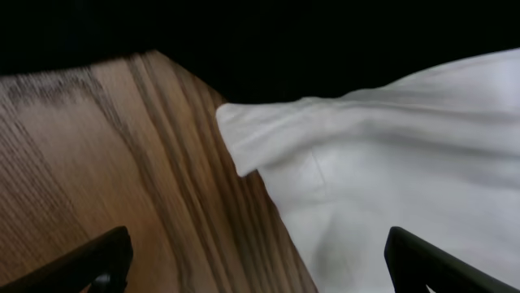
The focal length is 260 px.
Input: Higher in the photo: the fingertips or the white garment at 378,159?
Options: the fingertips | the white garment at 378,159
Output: the white garment at 378,159
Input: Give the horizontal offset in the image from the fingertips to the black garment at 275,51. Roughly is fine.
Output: 8 millimeters to the right
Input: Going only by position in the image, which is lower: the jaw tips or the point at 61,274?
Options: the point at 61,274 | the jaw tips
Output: the point at 61,274
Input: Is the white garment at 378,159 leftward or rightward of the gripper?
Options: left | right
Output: right
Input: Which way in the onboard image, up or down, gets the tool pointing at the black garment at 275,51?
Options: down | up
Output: up
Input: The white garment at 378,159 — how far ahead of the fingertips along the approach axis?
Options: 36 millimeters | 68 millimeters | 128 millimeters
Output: 68 millimeters
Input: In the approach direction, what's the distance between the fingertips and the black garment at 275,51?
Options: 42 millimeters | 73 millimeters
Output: 73 millimeters
